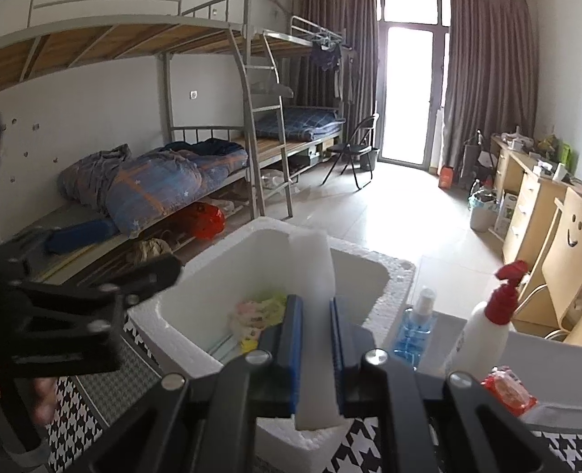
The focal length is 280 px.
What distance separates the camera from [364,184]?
9.403ft

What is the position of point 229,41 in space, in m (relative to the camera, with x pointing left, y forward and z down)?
(0.418, 1.411, -1.228)

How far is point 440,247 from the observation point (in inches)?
72.54

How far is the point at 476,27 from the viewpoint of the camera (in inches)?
78.53

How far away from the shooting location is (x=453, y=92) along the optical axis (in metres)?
2.580

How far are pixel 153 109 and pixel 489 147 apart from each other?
11.497 ft

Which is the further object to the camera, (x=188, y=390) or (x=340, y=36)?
(x=340, y=36)

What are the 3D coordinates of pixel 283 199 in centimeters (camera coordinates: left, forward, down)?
(7.4, 251.4, -33.4)

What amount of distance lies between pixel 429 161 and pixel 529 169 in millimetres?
2139

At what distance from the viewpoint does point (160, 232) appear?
172.5 cm

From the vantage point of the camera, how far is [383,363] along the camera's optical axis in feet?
0.232

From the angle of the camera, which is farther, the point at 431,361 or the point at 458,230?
the point at 458,230

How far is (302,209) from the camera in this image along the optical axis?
239.6cm

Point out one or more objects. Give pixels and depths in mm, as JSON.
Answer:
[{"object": "red packet", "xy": [509, 390], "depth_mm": 209}, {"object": "white foam sheet", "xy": [312, 286], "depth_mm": 127}, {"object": "red-capped spray bottle", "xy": [487, 327], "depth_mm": 173}, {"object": "blue bottle", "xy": [414, 332], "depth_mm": 254}]

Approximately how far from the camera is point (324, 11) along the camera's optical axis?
2.821 metres

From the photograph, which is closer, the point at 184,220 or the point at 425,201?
the point at 184,220

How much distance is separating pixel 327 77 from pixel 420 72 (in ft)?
4.063

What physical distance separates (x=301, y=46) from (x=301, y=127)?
3.058 ft
